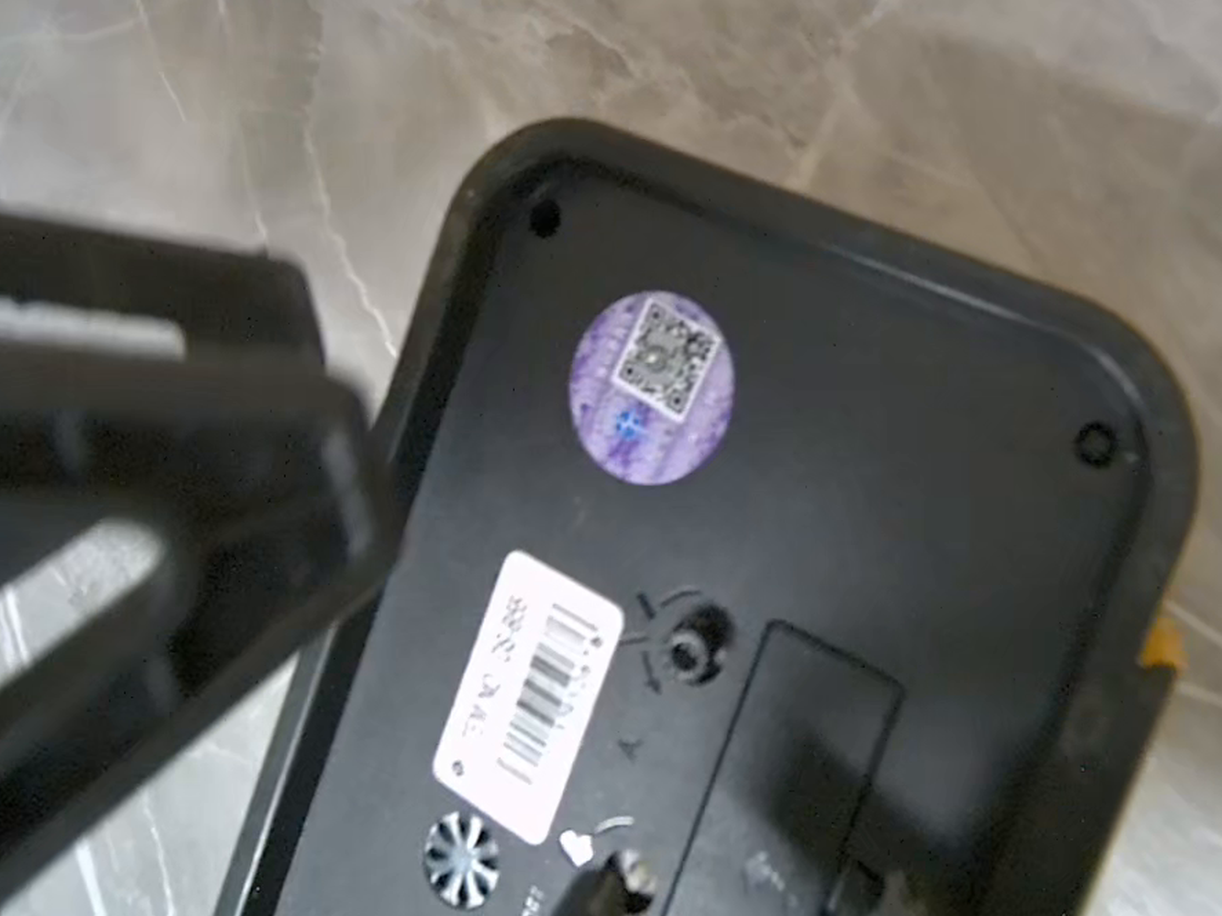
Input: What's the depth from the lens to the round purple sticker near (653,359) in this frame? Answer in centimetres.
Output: Approx. 12.0cm.
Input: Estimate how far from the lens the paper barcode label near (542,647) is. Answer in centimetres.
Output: Approx. 12.4cm.
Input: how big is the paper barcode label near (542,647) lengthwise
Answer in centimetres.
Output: Approx. 3.2cm.
